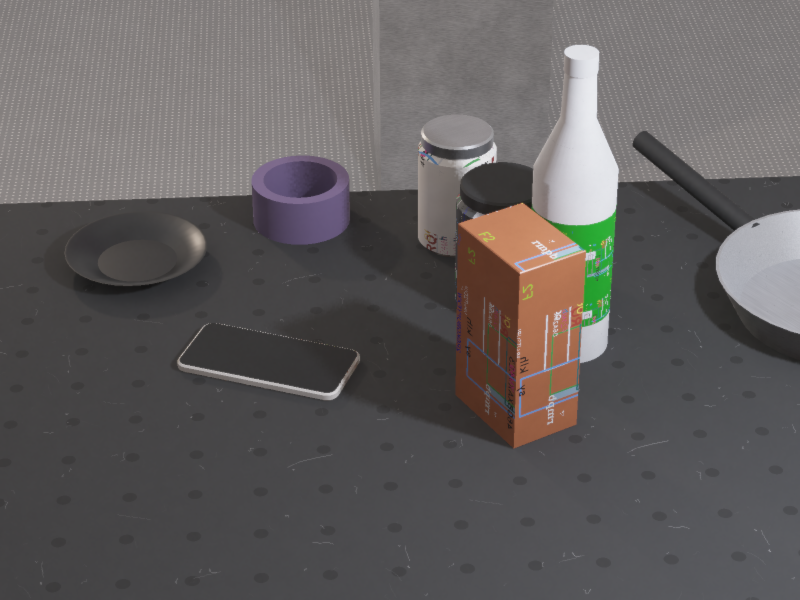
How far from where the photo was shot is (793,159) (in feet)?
12.221

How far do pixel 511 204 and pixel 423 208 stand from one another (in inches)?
6.97

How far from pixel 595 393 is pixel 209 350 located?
36.0 centimetres

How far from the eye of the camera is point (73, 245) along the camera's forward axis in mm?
2009

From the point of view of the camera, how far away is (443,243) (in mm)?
2007

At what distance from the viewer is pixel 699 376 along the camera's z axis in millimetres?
1846

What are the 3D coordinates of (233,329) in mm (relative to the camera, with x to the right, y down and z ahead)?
(-158, 28, 1898)

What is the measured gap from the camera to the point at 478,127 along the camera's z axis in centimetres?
198.4

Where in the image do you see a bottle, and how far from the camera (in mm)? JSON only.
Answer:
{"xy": [581, 190], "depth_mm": 1762}

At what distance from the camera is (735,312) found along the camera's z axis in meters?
1.935

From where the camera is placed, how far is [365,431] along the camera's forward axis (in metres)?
1.777

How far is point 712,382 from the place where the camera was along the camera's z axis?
1.838m

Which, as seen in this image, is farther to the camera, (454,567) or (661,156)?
(661,156)

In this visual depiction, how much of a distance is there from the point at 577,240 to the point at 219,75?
2.325 m

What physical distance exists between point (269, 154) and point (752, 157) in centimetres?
90.0

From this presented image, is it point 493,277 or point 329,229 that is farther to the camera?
point 329,229

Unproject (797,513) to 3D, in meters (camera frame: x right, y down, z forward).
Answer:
(0.333, 0.179, 1.679)

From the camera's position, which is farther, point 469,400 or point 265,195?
point 265,195
